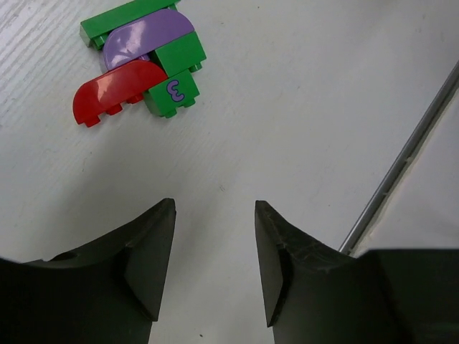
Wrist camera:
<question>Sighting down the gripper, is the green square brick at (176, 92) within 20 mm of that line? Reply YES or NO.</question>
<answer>NO.</answer>
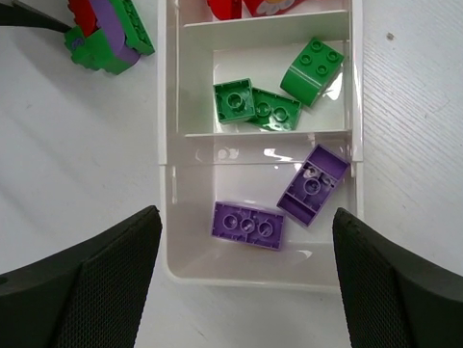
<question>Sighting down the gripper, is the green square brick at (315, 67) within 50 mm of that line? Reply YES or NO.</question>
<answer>NO.</answer>
